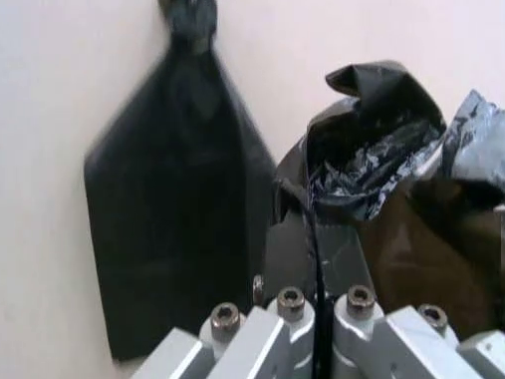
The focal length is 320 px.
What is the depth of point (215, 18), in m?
0.450
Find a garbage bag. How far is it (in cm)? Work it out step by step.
Position in the image: (179, 173)
Endpoints: (85, 179), (267, 152)
Size in the image = sqrt((267 - 85)**2 + (179 - 152)**2) = 184 px
True size ~ 25.0 cm
Distance from the camera = focal length * true size / size in the image = 320 * 25.0 / 184 = 43.5 cm
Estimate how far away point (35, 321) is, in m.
0.432
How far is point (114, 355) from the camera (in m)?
0.471
